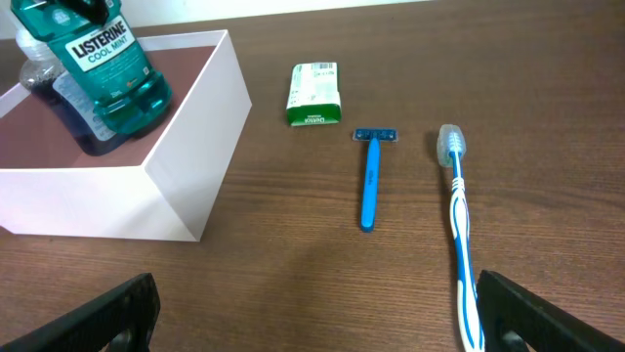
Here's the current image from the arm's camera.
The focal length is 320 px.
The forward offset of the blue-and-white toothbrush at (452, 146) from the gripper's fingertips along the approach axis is 0.183 metres.
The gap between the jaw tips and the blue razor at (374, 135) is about 0.236 metres.
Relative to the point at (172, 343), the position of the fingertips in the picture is higher.
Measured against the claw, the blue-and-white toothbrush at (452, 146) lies right.
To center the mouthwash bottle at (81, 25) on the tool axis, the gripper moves 0.185 metres to the left and 0.075 metres up.
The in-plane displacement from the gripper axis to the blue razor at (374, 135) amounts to 0.062 metres to the right and 0.023 metres down.
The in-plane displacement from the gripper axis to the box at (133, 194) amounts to 0.122 metres to the left and 0.031 metres down.
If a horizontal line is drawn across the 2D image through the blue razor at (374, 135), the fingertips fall below it.
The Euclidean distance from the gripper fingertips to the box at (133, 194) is 0.173 metres.
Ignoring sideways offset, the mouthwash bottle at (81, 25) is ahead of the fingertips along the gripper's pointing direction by 0.206 metres.
